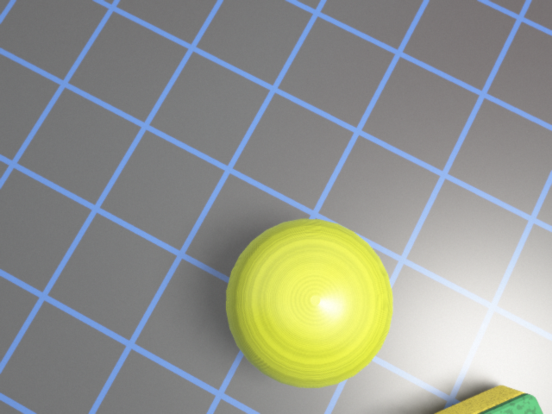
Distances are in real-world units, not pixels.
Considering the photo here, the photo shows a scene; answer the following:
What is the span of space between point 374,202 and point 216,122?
0.09 metres

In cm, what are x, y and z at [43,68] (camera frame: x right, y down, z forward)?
(-12.4, -7.4, 29.6)

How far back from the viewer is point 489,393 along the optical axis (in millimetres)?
260

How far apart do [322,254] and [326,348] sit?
3.5 centimetres

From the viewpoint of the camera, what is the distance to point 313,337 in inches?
8.07

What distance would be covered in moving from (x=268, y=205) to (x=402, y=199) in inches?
2.71

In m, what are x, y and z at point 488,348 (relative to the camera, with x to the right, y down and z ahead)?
(0.105, 0.070, 0.272)

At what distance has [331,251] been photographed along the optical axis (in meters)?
0.21

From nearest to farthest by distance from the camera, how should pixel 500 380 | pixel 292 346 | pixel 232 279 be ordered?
1. pixel 292 346
2. pixel 232 279
3. pixel 500 380

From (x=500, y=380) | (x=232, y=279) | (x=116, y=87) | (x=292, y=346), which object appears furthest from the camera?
(x=116, y=87)

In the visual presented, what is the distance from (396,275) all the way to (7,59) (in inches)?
9.24

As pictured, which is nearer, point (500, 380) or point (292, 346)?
point (292, 346)

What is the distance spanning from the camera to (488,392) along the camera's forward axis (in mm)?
263

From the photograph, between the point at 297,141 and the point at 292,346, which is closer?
the point at 292,346

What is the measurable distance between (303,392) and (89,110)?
0.18 metres

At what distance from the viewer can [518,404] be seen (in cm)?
23.6

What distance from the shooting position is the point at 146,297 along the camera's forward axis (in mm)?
275

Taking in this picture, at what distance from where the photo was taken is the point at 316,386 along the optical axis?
0.23 metres

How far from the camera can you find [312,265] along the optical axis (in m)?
0.21

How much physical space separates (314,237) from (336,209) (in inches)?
2.68

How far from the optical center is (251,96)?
0.965 ft

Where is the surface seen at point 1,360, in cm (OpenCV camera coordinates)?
(-13.4, 7.5, 26.9)

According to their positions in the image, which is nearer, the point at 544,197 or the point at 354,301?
the point at 354,301
